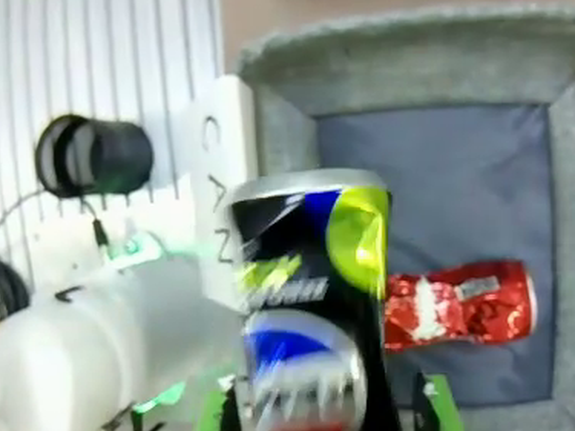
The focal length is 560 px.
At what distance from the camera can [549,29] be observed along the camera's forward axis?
28.4cm

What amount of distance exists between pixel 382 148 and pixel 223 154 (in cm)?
12.1

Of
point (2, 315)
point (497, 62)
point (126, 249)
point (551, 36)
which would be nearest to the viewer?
point (551, 36)

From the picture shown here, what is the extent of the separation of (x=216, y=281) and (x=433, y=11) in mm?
207

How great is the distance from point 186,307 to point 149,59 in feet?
0.867

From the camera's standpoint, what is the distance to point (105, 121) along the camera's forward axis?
53.5 cm

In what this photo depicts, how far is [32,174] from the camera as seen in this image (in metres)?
0.620

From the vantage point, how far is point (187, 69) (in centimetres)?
56.0

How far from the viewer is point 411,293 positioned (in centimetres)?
34.5

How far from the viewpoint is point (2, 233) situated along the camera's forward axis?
2.094ft

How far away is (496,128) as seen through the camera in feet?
1.177

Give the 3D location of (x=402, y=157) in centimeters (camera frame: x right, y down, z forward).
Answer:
(7.8, -4.1, 37.5)

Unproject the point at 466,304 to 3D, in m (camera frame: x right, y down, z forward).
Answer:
(0.112, 0.054, 0.334)

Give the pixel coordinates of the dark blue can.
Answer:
(315, 367)

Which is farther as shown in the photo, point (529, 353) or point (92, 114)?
point (92, 114)

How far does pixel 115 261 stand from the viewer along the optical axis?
506mm

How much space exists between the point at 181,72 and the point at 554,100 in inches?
14.47
